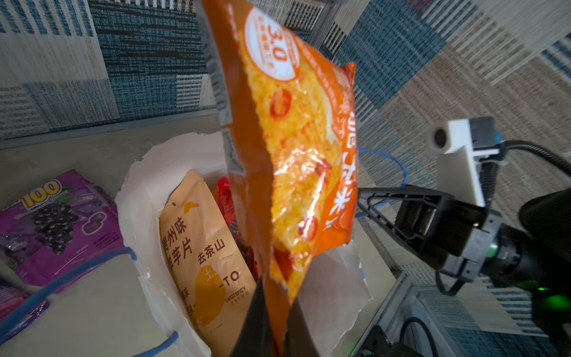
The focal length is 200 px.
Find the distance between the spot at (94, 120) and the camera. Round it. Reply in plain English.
The picture puts the spot at (94, 120) at a depth of 48 centimeters.
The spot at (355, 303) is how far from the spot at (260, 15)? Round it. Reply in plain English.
Going straight from the spot at (260, 15) to the spot at (355, 303) covers 27 centimeters.
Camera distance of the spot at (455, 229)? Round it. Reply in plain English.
Along the camera's viewing axis, the spot at (455, 229) is 19 centimeters out.
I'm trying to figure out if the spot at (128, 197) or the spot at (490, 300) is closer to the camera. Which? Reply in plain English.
Looking at the spot at (128, 197) and the spot at (490, 300), what sits nearer the lens is the spot at (128, 197).
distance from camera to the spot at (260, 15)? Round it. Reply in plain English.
From where the picture was taken, the spot at (260, 15) is about 6 centimeters away.
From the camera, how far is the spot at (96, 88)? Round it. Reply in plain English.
The spot at (96, 88) lies at roughly 44 centimeters from the camera.
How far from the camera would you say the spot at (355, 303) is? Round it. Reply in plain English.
From the viewpoint of this photo, the spot at (355, 303) is 23 centimeters away.
